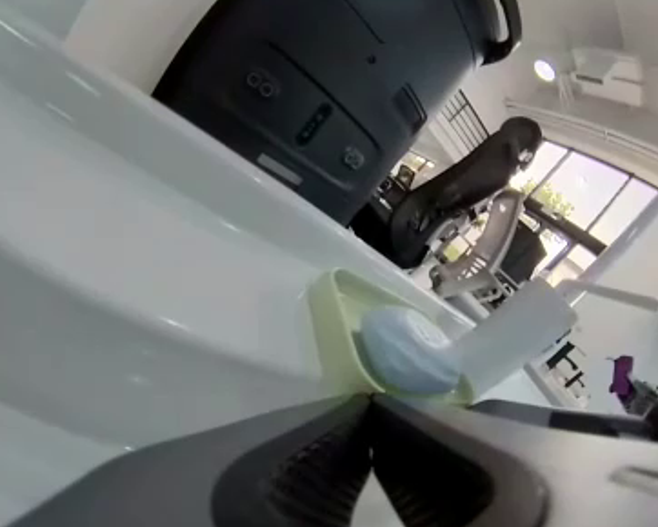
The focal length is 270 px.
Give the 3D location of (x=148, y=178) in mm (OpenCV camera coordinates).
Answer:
(-90, -41, 122)

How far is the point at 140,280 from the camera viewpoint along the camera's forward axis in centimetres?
8.6

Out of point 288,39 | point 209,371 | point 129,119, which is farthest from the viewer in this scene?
point 288,39

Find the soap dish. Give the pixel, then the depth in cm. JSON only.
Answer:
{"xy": [335, 329], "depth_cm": 12.7}

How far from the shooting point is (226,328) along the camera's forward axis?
0.324 feet

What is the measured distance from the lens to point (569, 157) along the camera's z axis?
4.238 meters

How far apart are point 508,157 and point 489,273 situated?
447mm

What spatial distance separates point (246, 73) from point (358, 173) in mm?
293

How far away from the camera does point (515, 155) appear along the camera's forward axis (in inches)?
33.92

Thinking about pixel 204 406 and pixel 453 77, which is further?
pixel 453 77

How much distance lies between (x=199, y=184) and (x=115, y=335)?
3.45 inches

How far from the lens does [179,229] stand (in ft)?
0.378

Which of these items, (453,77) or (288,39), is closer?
(288,39)

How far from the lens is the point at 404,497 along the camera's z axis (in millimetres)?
82

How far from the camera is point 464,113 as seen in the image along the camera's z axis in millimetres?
5048

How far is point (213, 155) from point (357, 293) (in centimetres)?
11.7

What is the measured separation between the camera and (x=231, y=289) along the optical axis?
0.373ft

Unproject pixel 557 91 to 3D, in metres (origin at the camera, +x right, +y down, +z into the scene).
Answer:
(4.788, -3.767, 4.139)
